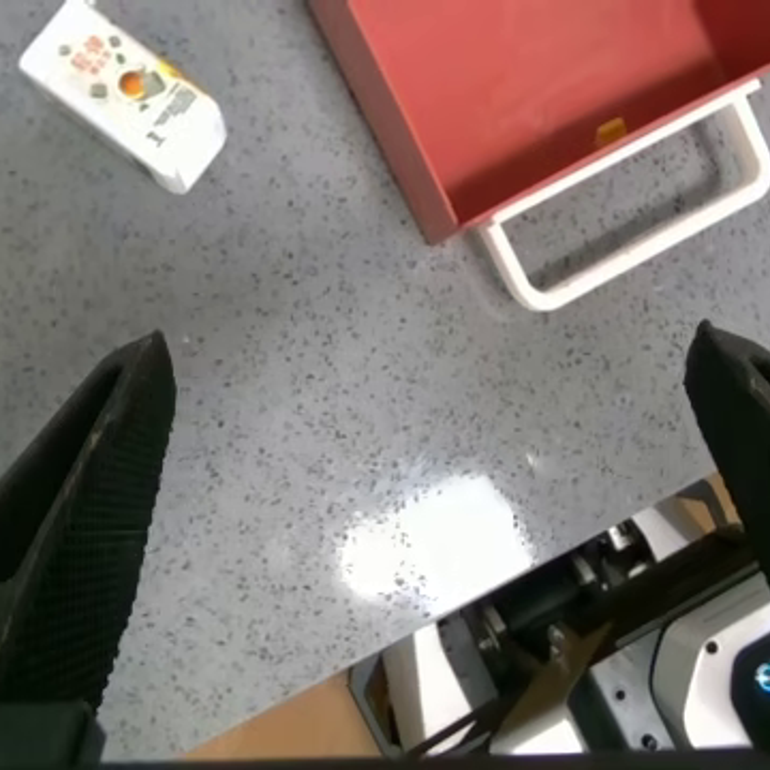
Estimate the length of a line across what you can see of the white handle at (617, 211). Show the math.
True size ≈ 15.2 cm
Opposite edges: (500, 274), (761, 135)
Apparent size = √((761 − 500)² + (274 − 135)²) = 296 px
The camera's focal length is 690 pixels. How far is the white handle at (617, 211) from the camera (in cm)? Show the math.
Depth = focal length × true size ÷ apparent size = 690 × 15.2 ÷ 296 = 35.4 cm
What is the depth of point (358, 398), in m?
0.35
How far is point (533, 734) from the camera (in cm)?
38.7
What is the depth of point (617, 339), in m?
0.37
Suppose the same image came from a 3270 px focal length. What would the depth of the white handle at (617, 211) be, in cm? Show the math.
Depth = focal length × true size ÷ apparent size = 3270 × 15.2 ÷ 296 = 167.9 cm
